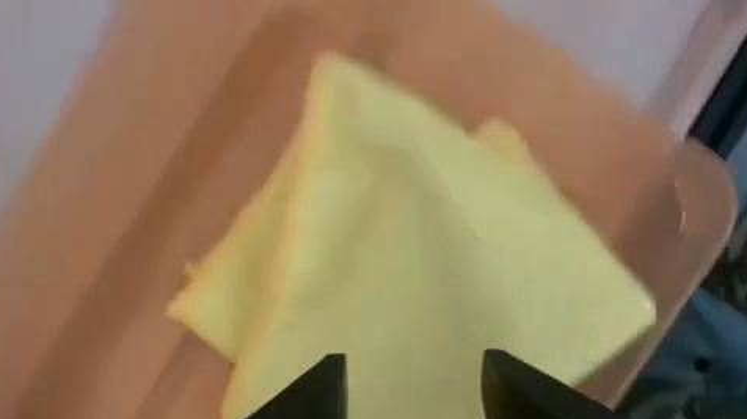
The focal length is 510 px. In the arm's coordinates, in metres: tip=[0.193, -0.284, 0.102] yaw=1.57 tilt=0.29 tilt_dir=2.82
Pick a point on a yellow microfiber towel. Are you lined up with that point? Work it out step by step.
Yellow microfiber towel: at (338, 244)
Where the gripper would land: (366, 312)
Offset right in the image ≈ -0.014 m
Offset up in the image ≈ 0.028 m
Image right, in the arm's axes = (cos(yaw), sin(yaw)) = (cos(1.57), sin(1.57)) = (0.001, 1.000)
Image up, in the arm's axes = (-sin(yaw), cos(yaw)) = (-1.000, 0.001)
Move = offset right * image right + offset up * image up = -0.014 * (0.001, 1.000) + 0.028 * (-1.000, 0.001) = (-0.028, -0.014) m
New position = tip + move = (0.193, -0.284) + (-0.028, -0.014) = (0.165, -0.298) m
Distance to move = sqrt((-0.028)^2 + (-0.014)^2) = 0.031 m
Lined up (within 0.02 m)? 0.031 >= 0.02, so no
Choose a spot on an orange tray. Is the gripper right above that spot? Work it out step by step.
Orange tray: at (58, 383)
Where the gripper would land: (366, 312)
Offset right in the image ≈ -0.131 m
Offset up in the image ≈ -0.030 m
Image right, in the arm's axes = (cos(yaw), sin(yaw)) = (cos(1.57), sin(1.57)) = (0.001, 1.000)
Image up, in the arm's axes = (-sin(yaw), cos(yaw)) = (-1.000, 0.001)
Move = offset right * image right + offset up * image up = -0.131 * (0.001, 1.000) + (-0.030) * (-1.000, 0.001) = (0.030, -0.131) m
New position = tip + move = (0.193, -0.284) + (0.030, -0.131) = (0.223, -0.415) m
Distance to move = sqrt(0.030^2 + (-0.131)^2) = 0.134 m
Lined up (within 0.02 m)? 0.134 >= 0.02, so no
